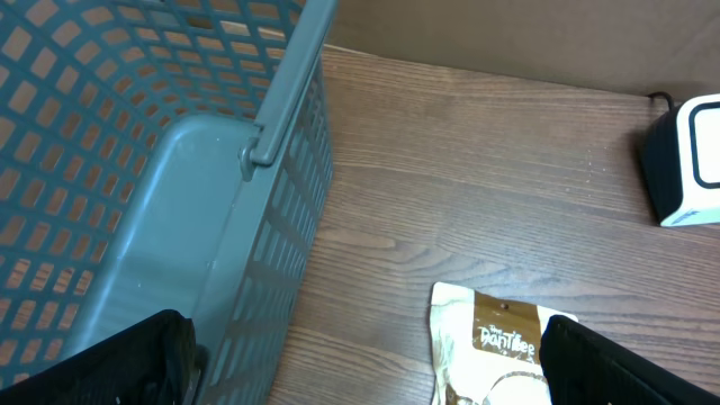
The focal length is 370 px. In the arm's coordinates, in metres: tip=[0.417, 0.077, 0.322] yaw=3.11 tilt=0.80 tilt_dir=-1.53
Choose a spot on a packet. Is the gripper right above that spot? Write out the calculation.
Packet: pixel (486, 327)
Spot straight below the gripper: (381, 333)
Offset right in the image ≈ 0.107 m
Offset up in the image ≈ 0.005 m
Image right, in the arm's axes = (cos(yaw), sin(yaw)) = (cos(3.11), sin(3.11)) = (-1.000, 0.032)
Image up, in the arm's axes = (-sin(yaw), cos(yaw)) = (-0.032, -1.000)
Move = offset right · image right + offset up · image up = 0.107 · (-1.000, 0.032) + 0.005 · (-0.032, -1.000) = (-0.107, -0.002) m
New position = tip + move = (0.417, 0.077) + (-0.107, -0.002) = (0.310, 0.075) m
Distance to move = √((-0.107)² + (-0.002)²) = 0.107 m
Lined up (within 0.02 m)? 0.107 ≥ 0.02, so no
